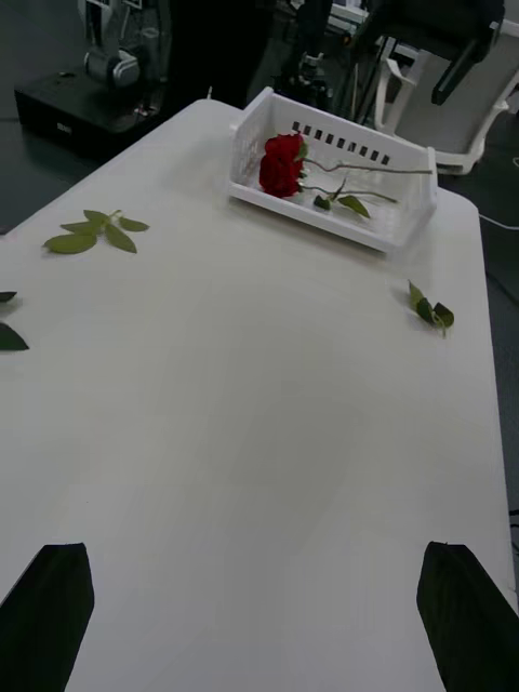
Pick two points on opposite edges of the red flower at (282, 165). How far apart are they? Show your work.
Actual span ≈ 7.8 cm
Edges: (261, 164), (302, 166)
Apparent span = √((302 - 261)² + (166 - 164)²) = 41 px
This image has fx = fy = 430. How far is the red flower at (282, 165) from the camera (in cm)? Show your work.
Distance = focal length × actual span / apparent span = 430 × 7.8 / 41 = 81.8 cm
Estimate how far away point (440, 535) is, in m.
0.45
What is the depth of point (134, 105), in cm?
226.8
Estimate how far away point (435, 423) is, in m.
0.55
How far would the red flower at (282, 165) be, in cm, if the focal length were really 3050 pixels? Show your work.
Distance = focal length × actual span / apparent span = 3050 × 7.8 / 41 = 580.2 cm
